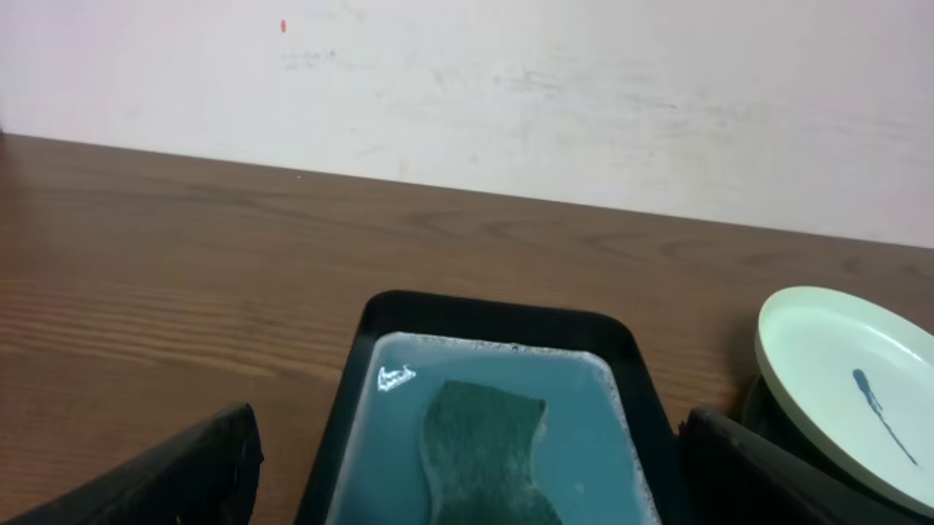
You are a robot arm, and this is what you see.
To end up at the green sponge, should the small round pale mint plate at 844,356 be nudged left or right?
left
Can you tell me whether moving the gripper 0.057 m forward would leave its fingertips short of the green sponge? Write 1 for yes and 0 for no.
1
